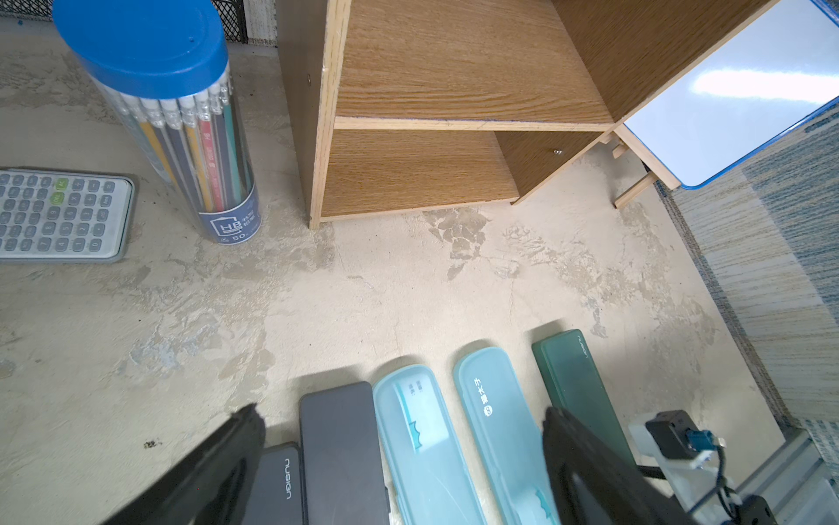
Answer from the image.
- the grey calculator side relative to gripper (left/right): Left.
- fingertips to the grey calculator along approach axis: 188 mm.
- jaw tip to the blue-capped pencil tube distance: 193 mm.
